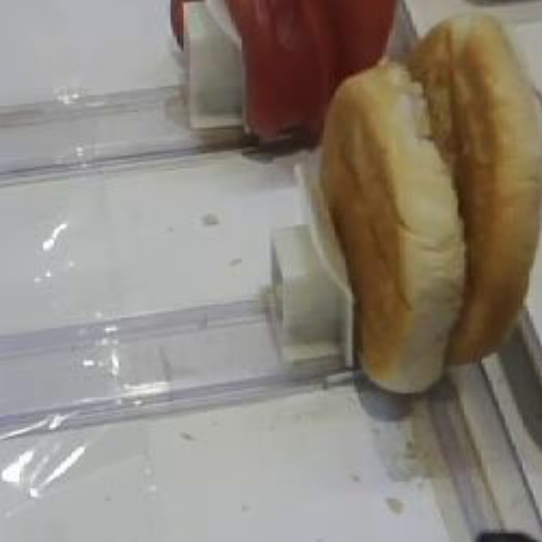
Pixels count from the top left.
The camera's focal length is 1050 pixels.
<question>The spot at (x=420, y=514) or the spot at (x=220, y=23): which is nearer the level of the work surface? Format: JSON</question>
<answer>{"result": "spot at (x=420, y=514)"}</answer>
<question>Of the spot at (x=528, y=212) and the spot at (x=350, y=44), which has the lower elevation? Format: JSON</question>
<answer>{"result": "spot at (x=350, y=44)"}</answer>
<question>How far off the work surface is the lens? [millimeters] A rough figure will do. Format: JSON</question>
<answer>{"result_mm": 277}</answer>
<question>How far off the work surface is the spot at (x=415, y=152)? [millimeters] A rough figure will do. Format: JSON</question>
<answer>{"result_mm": 86}</answer>
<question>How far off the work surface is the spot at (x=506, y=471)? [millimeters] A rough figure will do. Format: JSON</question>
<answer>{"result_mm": 0}</answer>
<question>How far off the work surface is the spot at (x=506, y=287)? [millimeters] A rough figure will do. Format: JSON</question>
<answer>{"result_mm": 70}</answer>
